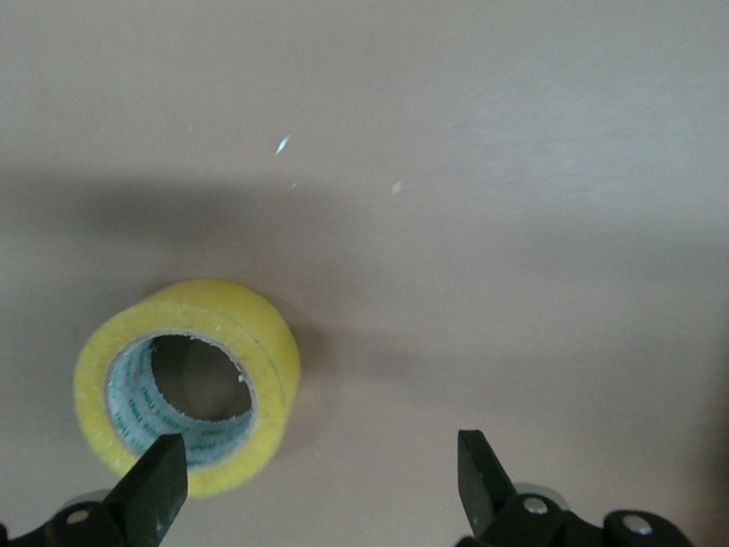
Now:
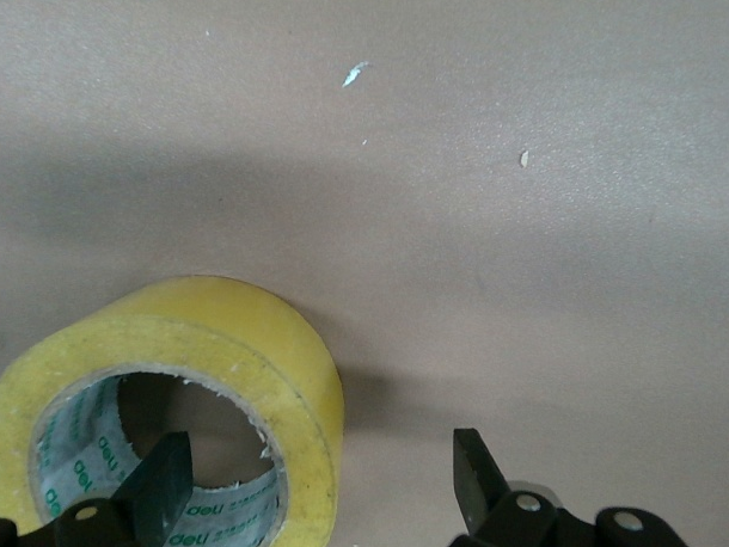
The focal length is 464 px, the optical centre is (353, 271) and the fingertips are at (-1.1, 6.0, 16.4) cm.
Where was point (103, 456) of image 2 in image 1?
[145, 400]
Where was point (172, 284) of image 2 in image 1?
[181, 283]
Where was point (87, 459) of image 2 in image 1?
[136, 399]
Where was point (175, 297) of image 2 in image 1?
[182, 290]
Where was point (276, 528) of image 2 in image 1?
[253, 426]
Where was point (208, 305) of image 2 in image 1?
[202, 293]
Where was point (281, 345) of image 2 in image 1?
[247, 315]
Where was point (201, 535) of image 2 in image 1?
[210, 444]
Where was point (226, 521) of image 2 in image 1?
[227, 436]
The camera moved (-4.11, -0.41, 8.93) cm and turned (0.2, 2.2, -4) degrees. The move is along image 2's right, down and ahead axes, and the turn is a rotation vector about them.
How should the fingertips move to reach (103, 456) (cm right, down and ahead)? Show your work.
Same point in image 1: (145, 400)
Lens distortion: small
With the camera's turn undone = (145, 400) rotated by (-0.2, -2.2, 4) degrees = (114, 388)
Disparity in y = 388 − 456 = -68 px
Pixels from centre = 388 − 271 = 117 px
Depth = (focal length × move down − pixels from centre × move ahead) / disparity = (464 × (-0.41) − 117 × 8.93) / (-68) = (-190.24 − 1044.81) / (-68) = -1235.05 / (-68) = 18.2 cm
Right of the camera ≈ -10.0 cm
Down from the camera ≈ 7.3 cm
From the fingertips = (right, down, depth) − fingertips = (-10.0, 7.3, 18.2) − (-1.1, 6.0, 16.4) = (-8.9, 1.3, 1.8) cm
Would closing now pinch that exact spot? no
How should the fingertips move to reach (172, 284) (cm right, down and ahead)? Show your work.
Same point in image 1: (181, 283)
Lens distortion: small
With the camera's turn undone = (181, 283) rotated by (-0.2, -2.2, 4) degrees = (160, 272)
Disparity in x = 160 − 172 = -12 px
Pixels from centre = 160 − 353 = -193 px
Depth = (focal length × move right − pixels from centre × move ahead) / disparity = (464 × (-4.11) − (-193) × 8.93) / (-12) = (-1907.04 − (-1723.49)) / (-12) = -183.55 / (-12) = 15.3 cm
Right of the camera = (x − centre x) × depth / focal length = (172 − 353) × 15.3 / 464 = -6.0 cm
Down from the camera = (y − centre y) × depth / focal length = (284 − 271) × 15.3 / 464 = 0.4 cm
From the fingertips = (right, down, depth) − fingertips = (-6.0, 0.4, 15.3) − (-1.1, 6.0, 16.4) = (-4.9, -5.6, -1.1) cm
Would closing now pinch that exact spot? no
